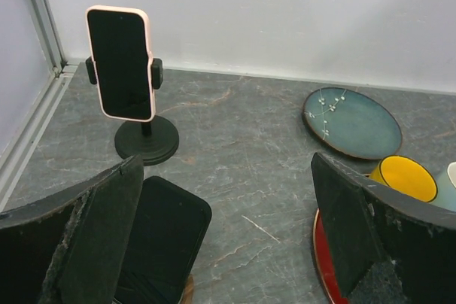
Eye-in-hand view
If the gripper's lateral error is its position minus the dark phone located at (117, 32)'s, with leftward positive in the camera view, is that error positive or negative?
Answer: negative
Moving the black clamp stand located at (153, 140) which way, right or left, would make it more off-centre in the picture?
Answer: left
